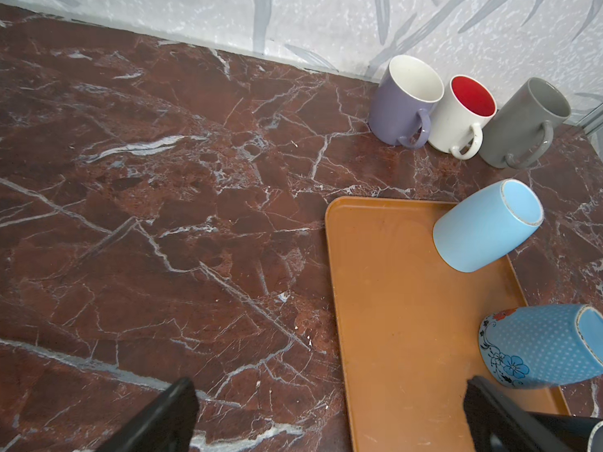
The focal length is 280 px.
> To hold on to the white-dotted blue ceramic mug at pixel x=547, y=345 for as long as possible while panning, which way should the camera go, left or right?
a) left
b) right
b)
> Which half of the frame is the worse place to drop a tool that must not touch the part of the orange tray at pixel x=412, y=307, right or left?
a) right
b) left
a)
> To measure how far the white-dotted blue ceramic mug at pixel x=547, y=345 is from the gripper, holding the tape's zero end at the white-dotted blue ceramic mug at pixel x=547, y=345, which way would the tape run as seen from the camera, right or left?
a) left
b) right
a)
